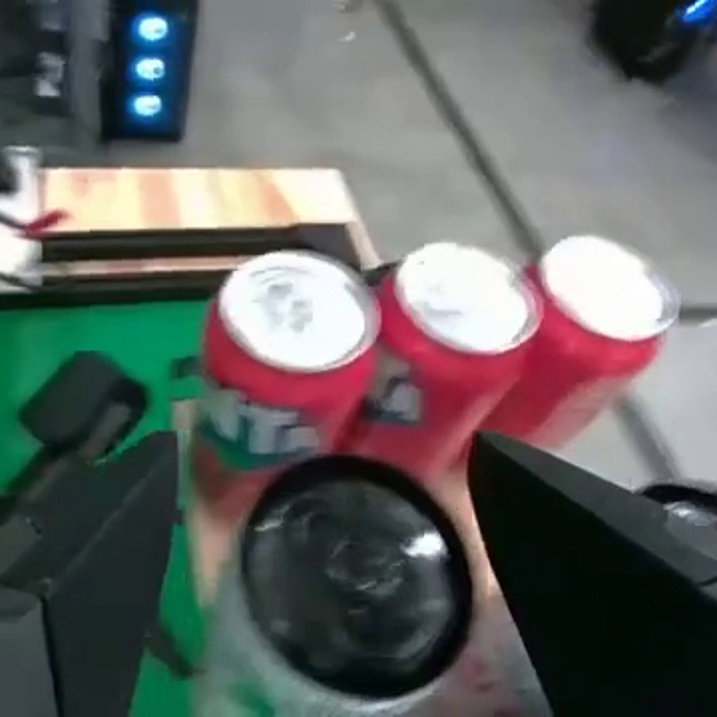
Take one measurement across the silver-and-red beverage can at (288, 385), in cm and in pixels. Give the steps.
Physical size: about 5.5 cm
Edges: (205, 376), (363, 394)
Size in pixels = sqrt((363 - 205)^2 + (394 - 376)^2) = 159 px
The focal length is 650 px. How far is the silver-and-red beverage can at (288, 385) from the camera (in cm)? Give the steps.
Depth = focal length * physical size / size in pixels = 650 * 5.5 / 159 = 22.5 cm
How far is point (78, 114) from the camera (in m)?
1.499
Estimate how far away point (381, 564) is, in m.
0.138
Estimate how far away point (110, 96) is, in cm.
181.5
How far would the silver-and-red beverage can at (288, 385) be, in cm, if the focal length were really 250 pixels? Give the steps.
Depth = focal length * physical size / size in pixels = 250 * 5.5 / 159 = 8.6 cm
